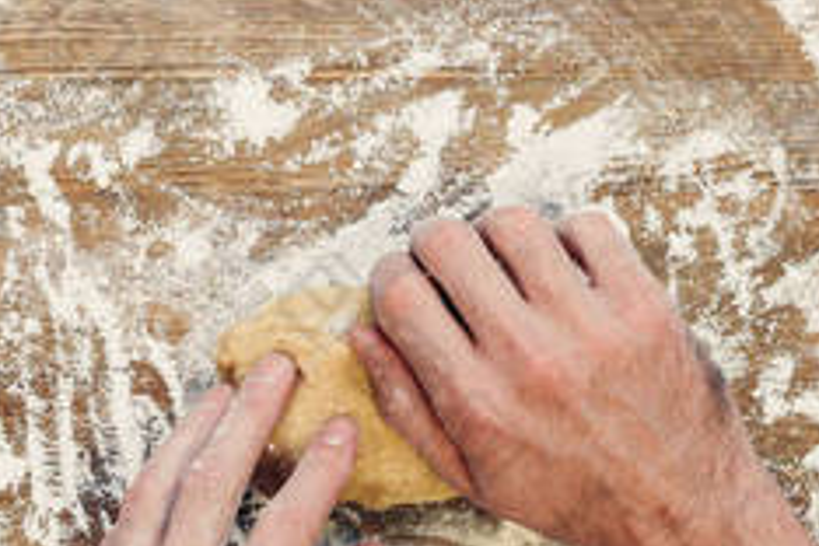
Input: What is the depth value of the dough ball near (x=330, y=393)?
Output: approx. 579mm
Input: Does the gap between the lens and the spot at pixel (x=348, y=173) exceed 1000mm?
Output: no
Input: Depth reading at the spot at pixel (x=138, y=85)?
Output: approx. 614mm
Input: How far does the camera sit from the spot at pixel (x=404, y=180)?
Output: approx. 616mm
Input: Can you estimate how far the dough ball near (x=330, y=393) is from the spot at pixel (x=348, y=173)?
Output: approx. 79mm
